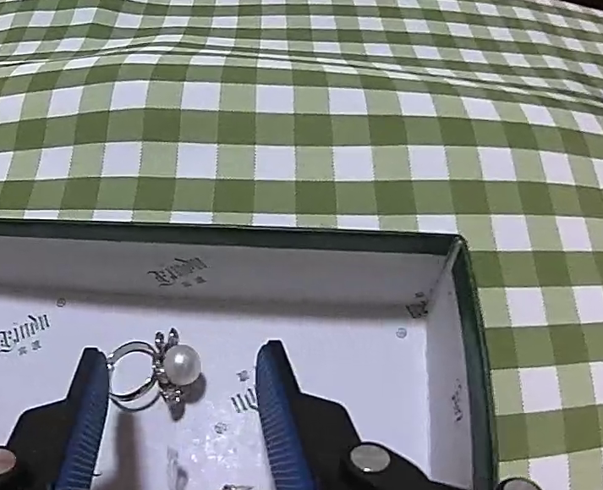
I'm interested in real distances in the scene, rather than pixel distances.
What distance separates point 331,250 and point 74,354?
8.1 centimetres

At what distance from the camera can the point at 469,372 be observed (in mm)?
118

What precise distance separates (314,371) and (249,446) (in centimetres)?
2.8

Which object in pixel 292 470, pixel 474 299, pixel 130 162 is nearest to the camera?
pixel 292 470

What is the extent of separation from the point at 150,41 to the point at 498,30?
213mm

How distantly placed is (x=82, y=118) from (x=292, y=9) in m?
0.160

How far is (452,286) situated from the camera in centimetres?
13.3

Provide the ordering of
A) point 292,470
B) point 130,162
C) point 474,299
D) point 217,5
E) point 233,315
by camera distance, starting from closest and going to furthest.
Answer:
point 292,470, point 474,299, point 233,315, point 130,162, point 217,5

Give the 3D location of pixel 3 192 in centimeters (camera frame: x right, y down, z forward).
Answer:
(-11.5, -2.1, 17.8)

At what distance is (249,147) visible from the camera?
18.9cm

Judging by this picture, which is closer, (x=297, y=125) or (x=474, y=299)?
(x=474, y=299)

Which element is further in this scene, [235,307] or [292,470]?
[235,307]

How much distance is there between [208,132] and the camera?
18.9 cm

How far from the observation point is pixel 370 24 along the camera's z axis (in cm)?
28.5

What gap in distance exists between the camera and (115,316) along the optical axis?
149 millimetres

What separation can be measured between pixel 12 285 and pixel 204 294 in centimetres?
6.5

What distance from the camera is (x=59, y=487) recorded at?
0.069 meters

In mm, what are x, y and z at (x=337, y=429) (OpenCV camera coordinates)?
(8, 33, 91)

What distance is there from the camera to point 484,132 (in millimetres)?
196

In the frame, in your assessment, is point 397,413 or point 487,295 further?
point 487,295

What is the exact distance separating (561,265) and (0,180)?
0.218 m

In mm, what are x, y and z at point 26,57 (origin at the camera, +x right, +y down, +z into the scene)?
(-146, -105, 241)

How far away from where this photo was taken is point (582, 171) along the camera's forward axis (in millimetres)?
193
